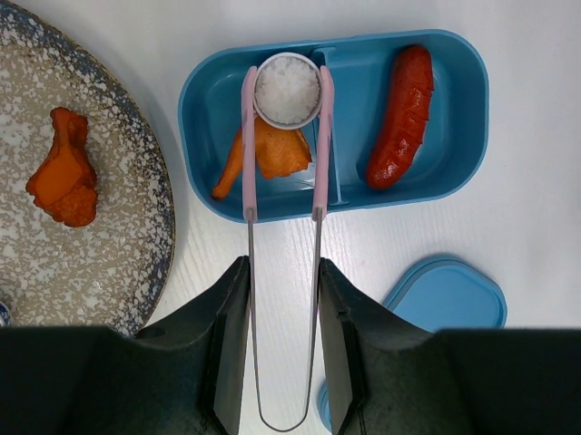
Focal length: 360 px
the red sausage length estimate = 9.3 centimeters
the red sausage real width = 2.7 centimeters
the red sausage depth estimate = 23.1 centimeters
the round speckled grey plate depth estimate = 25.4 centimeters
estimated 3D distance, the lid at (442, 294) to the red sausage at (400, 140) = 13.5 centimeters
